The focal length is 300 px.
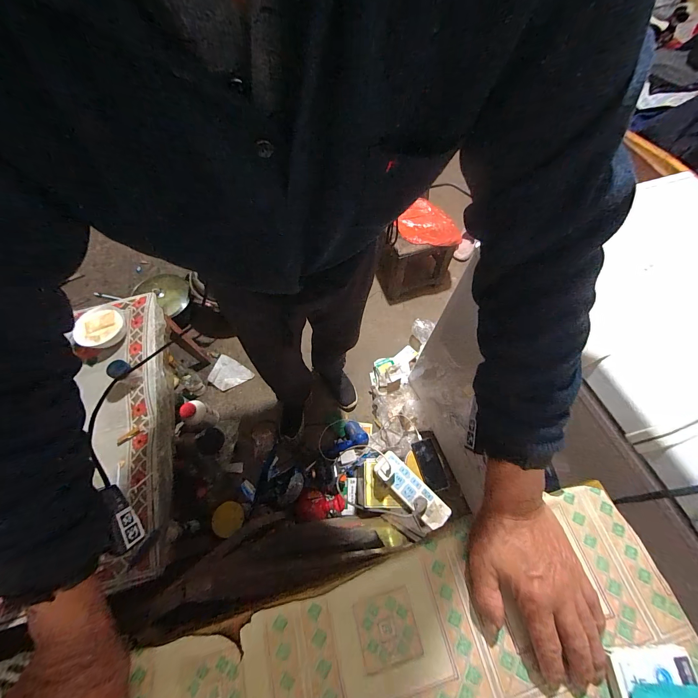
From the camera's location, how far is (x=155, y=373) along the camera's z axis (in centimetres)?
84.6

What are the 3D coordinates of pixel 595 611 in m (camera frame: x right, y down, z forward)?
(0.229, 0.244, 0.279)

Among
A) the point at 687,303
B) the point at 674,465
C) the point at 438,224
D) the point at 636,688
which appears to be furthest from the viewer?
the point at 438,224

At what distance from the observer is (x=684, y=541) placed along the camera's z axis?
405 mm

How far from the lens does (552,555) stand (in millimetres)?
283

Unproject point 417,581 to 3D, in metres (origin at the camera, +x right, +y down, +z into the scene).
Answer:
(0.069, 0.236, 0.304)

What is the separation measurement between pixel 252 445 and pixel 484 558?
1059 millimetres

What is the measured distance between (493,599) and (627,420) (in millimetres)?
337

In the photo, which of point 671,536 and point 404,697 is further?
point 671,536

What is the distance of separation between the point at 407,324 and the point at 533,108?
132.5 centimetres

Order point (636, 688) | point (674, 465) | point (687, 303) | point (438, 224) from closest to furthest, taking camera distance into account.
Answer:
point (636, 688), point (674, 465), point (687, 303), point (438, 224)

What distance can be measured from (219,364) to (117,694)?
1.191 meters

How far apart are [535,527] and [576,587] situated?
2.34 inches

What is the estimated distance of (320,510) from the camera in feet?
3.379

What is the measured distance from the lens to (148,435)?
2.534ft

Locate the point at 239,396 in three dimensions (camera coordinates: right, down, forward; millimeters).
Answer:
(-483, 210, 1317)

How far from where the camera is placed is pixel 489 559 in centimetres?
28.4

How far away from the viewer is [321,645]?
28.3cm

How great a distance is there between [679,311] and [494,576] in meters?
0.948

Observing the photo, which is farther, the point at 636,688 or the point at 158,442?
the point at 158,442

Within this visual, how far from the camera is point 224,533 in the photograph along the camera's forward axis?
0.902 metres

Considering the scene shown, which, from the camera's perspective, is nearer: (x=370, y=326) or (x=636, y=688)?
(x=636, y=688)

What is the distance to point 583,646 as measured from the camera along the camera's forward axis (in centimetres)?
25.9
